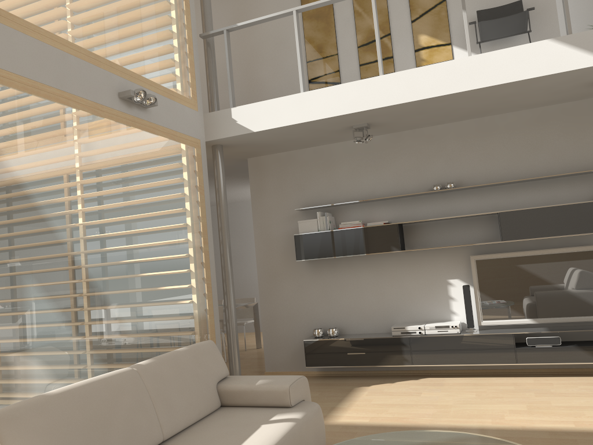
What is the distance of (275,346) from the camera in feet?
20.5

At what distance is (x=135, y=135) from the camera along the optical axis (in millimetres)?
4364

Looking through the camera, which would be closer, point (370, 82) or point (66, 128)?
point (66, 128)

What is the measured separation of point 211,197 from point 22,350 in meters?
6.65

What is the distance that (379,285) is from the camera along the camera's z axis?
19.1 ft

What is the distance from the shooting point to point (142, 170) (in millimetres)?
4406

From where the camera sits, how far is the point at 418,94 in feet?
15.3

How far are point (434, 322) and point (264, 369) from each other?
2.34 m

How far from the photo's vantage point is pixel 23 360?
3.11m

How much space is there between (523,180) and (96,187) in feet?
13.1

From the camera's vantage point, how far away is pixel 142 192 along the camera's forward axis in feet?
14.3

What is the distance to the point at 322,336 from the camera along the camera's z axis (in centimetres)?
591

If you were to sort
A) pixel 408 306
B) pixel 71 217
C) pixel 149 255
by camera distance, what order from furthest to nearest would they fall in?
pixel 408 306 → pixel 149 255 → pixel 71 217

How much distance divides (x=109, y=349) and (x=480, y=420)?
2.87 meters

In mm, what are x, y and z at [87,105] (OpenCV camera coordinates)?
(-1574, -880, 3871)

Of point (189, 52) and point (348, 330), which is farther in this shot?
point (348, 330)

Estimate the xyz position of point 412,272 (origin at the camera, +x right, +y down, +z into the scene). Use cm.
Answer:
(129, 55, 571)

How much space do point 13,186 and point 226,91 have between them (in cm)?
385

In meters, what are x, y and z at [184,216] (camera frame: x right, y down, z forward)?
(-1.08, -0.06, 4.93)

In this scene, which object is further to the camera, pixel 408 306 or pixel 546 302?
pixel 408 306

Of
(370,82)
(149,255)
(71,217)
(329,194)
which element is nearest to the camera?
(71,217)

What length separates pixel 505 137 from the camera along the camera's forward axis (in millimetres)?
5415

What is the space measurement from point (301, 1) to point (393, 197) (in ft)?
8.91
